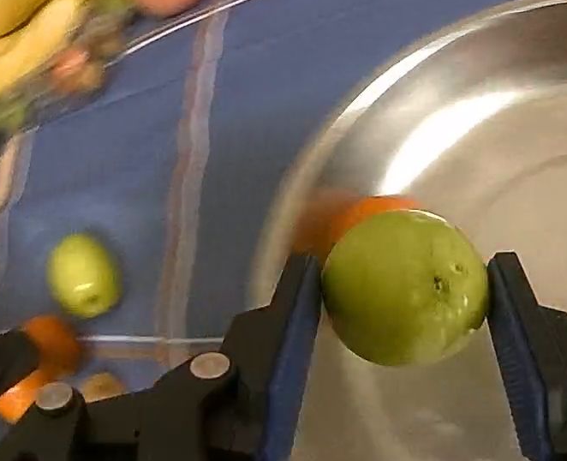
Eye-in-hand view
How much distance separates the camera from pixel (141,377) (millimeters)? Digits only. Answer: 255
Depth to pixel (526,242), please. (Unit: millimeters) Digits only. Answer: 184
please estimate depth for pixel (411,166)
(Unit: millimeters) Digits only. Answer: 214
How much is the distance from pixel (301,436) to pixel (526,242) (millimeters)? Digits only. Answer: 109
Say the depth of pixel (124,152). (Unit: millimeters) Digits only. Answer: 328
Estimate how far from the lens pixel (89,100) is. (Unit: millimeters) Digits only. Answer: 381
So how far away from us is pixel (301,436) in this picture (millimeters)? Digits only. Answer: 170
